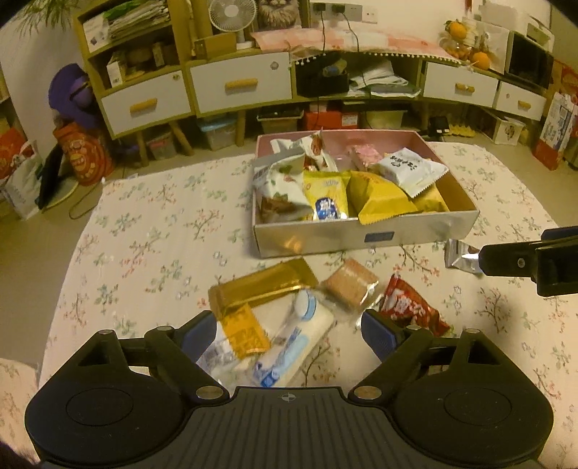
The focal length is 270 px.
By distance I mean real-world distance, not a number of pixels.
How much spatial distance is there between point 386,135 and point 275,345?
34.8cm

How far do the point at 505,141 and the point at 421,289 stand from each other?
152.3 cm

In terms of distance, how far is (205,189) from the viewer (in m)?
0.37

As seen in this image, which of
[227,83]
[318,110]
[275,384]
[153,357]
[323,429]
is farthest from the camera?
[318,110]

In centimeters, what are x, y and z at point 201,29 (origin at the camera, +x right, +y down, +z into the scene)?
(-34.0, -84.5, 73.1)

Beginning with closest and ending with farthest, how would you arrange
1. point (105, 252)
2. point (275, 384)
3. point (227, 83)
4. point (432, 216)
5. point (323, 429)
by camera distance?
point (323, 429), point (275, 384), point (432, 216), point (105, 252), point (227, 83)

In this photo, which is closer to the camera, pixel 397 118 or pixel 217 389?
pixel 217 389

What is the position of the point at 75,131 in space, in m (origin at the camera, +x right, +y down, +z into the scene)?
(-0.954, -0.526, 0.828)

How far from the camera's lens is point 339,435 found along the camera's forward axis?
46 millimetres

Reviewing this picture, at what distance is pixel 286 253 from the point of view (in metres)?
0.28

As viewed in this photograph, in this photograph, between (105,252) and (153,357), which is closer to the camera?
(153,357)

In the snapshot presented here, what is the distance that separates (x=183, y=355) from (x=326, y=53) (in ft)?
3.43

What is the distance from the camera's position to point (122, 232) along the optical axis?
334mm

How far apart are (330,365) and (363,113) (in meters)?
1.10

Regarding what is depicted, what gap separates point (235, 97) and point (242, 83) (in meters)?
0.06

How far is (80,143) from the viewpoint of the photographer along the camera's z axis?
2.881 ft

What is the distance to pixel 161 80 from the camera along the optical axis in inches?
30.24

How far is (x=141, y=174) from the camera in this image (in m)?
1.02

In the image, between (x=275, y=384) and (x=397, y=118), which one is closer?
(x=275, y=384)

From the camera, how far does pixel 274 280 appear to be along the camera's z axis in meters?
0.26

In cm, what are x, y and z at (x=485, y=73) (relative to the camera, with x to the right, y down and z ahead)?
(92.2, -83.2, 80.5)

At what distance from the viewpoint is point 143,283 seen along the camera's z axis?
276 millimetres

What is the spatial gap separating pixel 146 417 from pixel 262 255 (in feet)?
0.78
